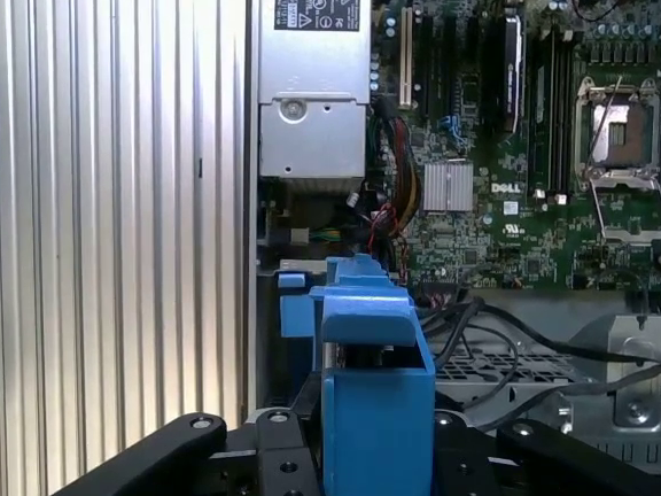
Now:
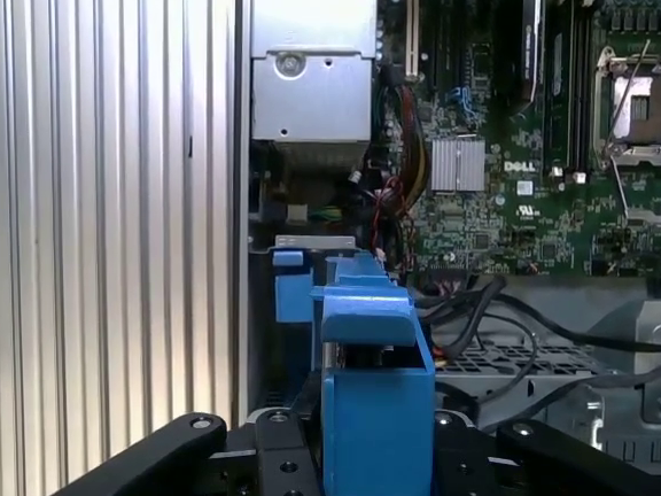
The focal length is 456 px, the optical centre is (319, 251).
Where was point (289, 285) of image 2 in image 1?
[293, 304]
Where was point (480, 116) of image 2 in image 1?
[469, 141]
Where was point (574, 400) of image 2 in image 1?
[549, 405]
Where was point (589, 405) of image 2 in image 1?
[560, 411]
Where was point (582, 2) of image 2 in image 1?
[562, 37]
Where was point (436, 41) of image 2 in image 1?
[428, 72]
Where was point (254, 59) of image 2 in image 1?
[261, 104]
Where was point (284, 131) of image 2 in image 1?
[287, 168]
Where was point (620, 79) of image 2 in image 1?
[599, 107]
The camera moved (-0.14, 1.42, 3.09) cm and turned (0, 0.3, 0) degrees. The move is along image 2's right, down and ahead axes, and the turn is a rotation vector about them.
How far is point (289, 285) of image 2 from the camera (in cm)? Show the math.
In image 1: (293, 304)
Lens distortion: small
With the camera's turn undone = (293, 304) rotated by (0, -0.3, 0) degrees = (291, 304)
Parallax in y = 304 - 285 = 19 px
Pixels from centre = 304 - 251 = 53 px
Depth = (focal length · move down - pixels from centre · move ahead) / parallax = (456 · 1.42 - 53 · 3.09) / 19 = (647.52 - 163.77) / 19 = 483.75 / 19 = 25.5 cm
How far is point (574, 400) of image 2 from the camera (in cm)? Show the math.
In image 1: (549, 405)
Lens distortion: small
With the camera's turn undone = (549, 405) rotated by (0, -0.3, 0) degrees = (546, 405)
Parallax in x = 546 - 574 = -28 px
Pixels from centre = 546 - 319 = 227 px
Depth = (focal length · move right - pixels from centre · move ahead) / parallax = (456 · (-0.14) - 227 · 3.09) / (-28) = (-63.84 - 701.43) / (-28) = -765.27 / (-28) = 27.3 cm
